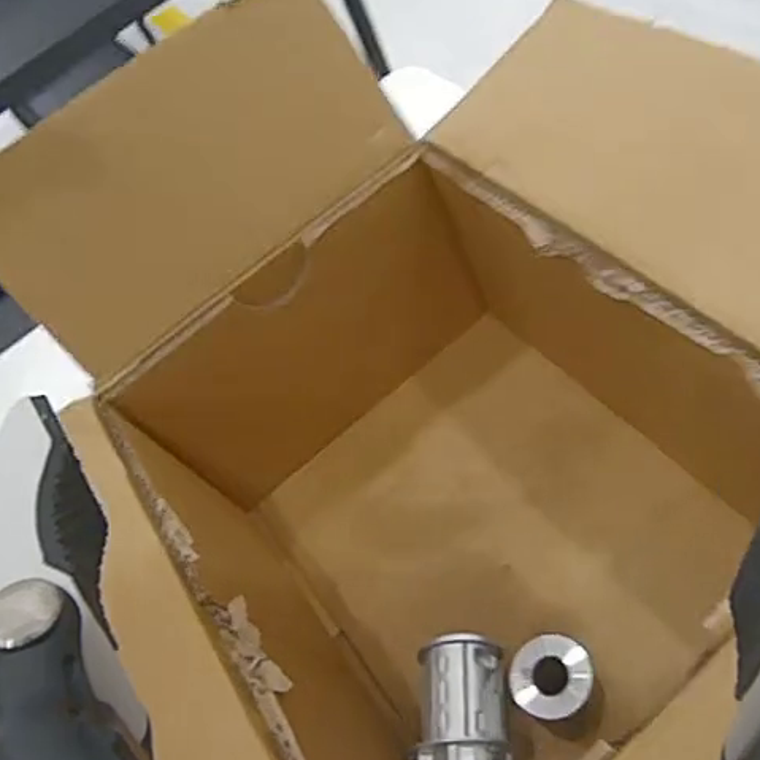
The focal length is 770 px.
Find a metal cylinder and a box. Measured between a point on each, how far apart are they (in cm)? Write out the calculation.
Metal cylinder: at (460, 754), depth ≈ 33.5 cm
Box: at (502, 375), depth ≈ 51.4 cm
Offset in the image plane ≈ 15.0 cm
Depth offset = 51.4 - 33.5 = 17.9 cm
Straight-line distance = √(offset in the image plane² + depth offset²) = √(15.0² + 17.9²) = 23.4 cm
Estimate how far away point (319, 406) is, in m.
0.501
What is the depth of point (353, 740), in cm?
33.0
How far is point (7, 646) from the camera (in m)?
0.074
